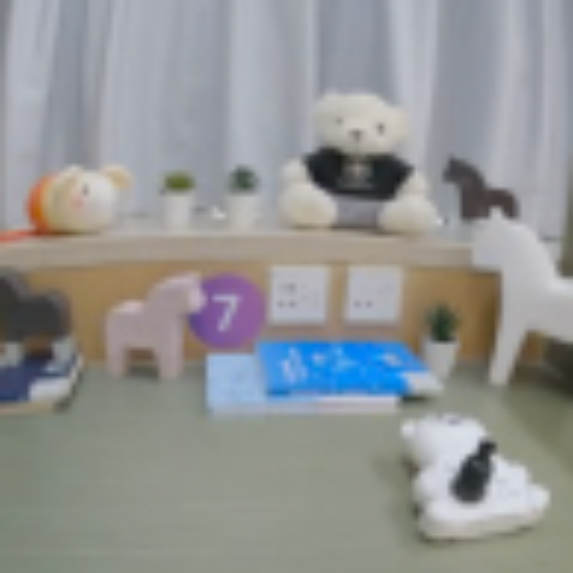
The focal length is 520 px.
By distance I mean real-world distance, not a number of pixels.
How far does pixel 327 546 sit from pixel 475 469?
0.143 m

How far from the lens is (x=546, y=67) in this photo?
1.176 meters

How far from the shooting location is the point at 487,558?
1.244ft

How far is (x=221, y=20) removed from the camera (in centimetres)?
107.6

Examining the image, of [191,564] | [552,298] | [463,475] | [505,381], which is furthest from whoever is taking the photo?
[505,381]

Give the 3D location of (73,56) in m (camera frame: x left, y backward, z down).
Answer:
(0.468, -1.031, -0.564)

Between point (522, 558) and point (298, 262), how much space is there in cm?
51.6

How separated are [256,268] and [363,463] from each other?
13.67 inches

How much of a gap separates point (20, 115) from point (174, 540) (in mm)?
959

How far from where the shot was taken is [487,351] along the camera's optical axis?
847 mm

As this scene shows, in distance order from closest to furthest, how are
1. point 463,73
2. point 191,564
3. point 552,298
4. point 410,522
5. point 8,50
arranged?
point 191,564 → point 410,522 → point 552,298 → point 8,50 → point 463,73

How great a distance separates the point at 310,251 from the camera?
77.3 centimetres

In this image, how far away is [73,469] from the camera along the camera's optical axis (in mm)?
489

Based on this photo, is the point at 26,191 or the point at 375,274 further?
the point at 26,191

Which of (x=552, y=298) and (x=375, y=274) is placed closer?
(x=552, y=298)

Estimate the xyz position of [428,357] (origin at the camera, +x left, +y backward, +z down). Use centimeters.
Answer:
(-21.6, -76.6, 10.1)

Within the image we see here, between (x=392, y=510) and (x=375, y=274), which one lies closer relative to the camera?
(x=392, y=510)

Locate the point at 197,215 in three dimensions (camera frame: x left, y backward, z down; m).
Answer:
(0.163, -0.962, -0.138)

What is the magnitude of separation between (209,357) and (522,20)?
121.0 centimetres

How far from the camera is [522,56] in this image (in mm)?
1182

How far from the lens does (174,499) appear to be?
454 mm

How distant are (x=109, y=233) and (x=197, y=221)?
0.160 m

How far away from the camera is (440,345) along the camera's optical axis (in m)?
0.758
